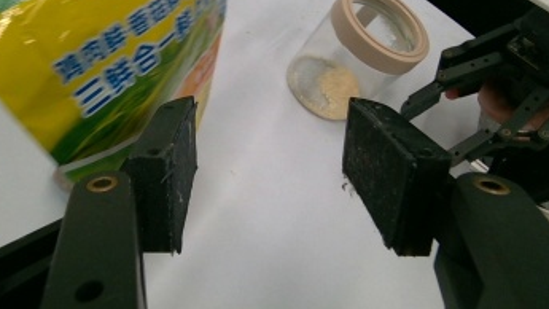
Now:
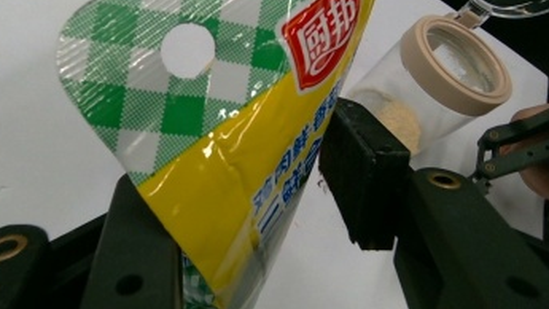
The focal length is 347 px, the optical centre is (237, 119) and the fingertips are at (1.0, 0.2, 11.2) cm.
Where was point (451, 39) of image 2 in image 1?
[382, 6]
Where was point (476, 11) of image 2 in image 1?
out of view
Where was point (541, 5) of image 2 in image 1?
out of view
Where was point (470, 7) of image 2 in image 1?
out of view
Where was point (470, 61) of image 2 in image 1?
[398, 27]
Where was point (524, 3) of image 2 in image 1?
out of view
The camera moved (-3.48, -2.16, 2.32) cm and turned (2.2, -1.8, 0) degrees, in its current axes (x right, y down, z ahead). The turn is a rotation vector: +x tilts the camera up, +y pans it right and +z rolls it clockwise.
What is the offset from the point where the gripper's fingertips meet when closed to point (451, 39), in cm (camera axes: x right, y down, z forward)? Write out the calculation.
In image 1: (382, 6)
Lens distortion: small
Corrected for the turn = (382, 6) rotated by (-2.2, 1.8, 0) degrees = (393, 19)
Shift in x = 393 − 451 = -58 px
Pixels from centre = 393 − 237 = 156 px
Depth = (focal length × move right − pixels from centre × move ahead) / shift = (347 × (-3.48) − 156 × 2.32) / (-58) = (-1207.56 − 361.92) / (-58) = -1569.48 / (-58) = 27.1 cm
Right of the camera ≈ 16.9 cm
Down from the camera ≈ -6.4 cm
Offset = (right, down, depth) − fingertips = (16.9, -6.4, 27.1) − (1.0, 0.2, 11.2) = (15.9, -6.6, 15.9) cm
Between the fingers? no
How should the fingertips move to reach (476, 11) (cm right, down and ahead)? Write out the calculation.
In image 1: out of view, so can't triangulate
Estimated depth ≈ 26.0 cm
Right of the camera ≈ 18.2 cm
Down from the camera ≈ -8.2 cm
Offset = (right, down, depth) − fingertips = (18.2, -8.2, 26.0) − (1.0, 0.2, 11.2) = (17.2, -8.4, 14.8) cm
Between the fingers? no
